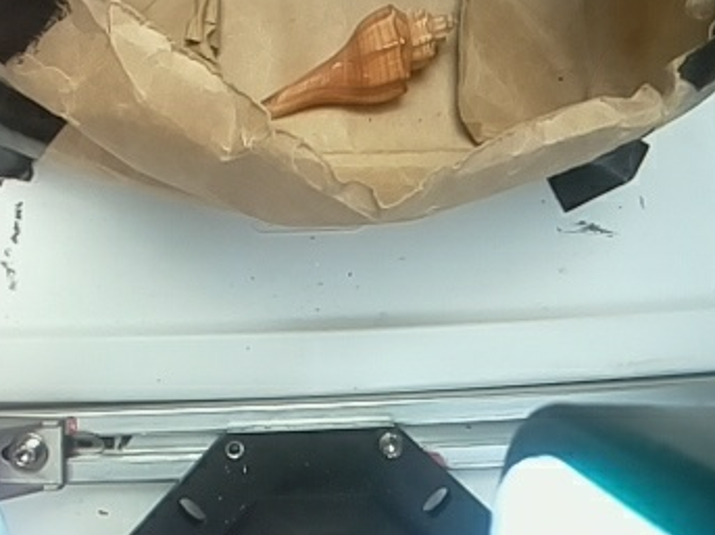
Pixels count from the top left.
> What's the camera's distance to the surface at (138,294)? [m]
0.272 m
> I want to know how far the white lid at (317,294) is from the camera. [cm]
28.4 cm
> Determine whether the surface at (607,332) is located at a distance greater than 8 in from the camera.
Yep
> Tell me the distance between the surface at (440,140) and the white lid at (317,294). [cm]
8.2 cm
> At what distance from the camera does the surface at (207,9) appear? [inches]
10.8 in
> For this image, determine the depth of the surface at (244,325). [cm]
27.9 cm
